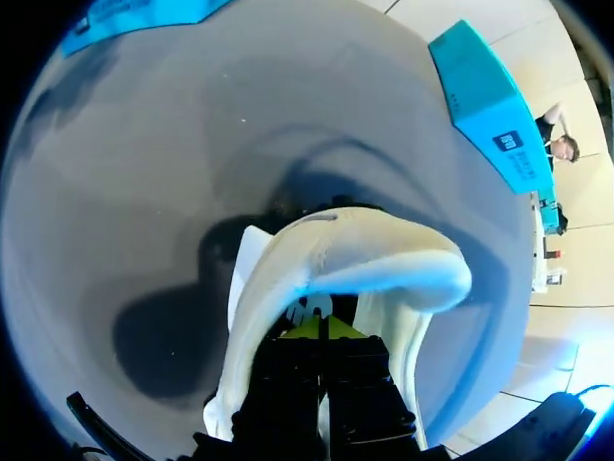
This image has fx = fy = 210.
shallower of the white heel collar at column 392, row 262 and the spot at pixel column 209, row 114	The white heel collar at column 392, row 262.
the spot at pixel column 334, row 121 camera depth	17.7cm.
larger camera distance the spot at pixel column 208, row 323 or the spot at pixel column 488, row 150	The spot at pixel column 488, row 150.
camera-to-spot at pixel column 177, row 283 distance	12.4cm.
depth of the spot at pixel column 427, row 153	21.7cm.
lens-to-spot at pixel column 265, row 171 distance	15.2cm.
